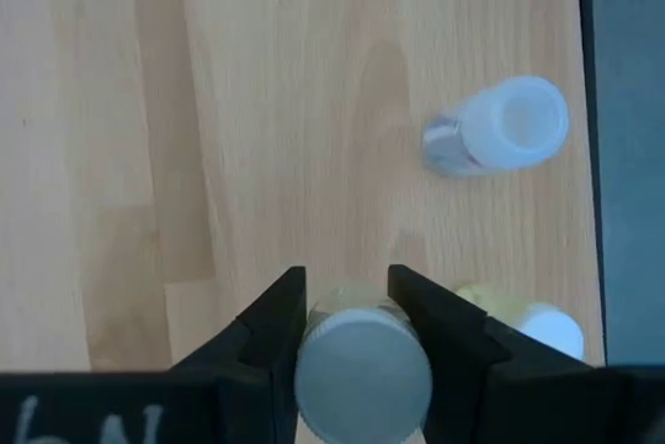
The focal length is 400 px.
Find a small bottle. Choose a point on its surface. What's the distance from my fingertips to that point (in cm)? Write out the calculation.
Where the fingertips would meet: pixel (344, 287), depth ≈ 10.9 cm
Small bottle: pixel (503, 131), depth ≈ 14.3 cm
Forward = object depth − fingertip depth = 14.3 − 10.9 = 3.4 cm
Right of the fingertips ≈ 6.0 cm
Down from the fingertips ≈ -5.0 cm
Distance = √(forward² + right² + down²) = √(3.4² + 6.0² + (-5.0)²) = 8.5 cm
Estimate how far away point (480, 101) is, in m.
0.146
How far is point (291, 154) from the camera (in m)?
0.194
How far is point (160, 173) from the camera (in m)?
0.234
